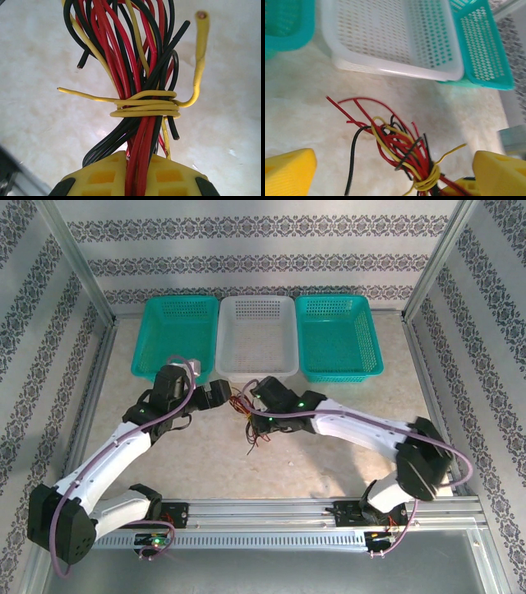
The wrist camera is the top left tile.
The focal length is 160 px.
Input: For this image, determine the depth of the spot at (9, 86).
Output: 0.298 meters
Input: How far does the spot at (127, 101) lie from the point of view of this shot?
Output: 0.081 meters
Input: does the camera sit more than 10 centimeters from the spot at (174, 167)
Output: no
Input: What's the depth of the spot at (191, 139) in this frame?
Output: 0.190 meters
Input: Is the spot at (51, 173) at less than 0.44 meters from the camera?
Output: yes
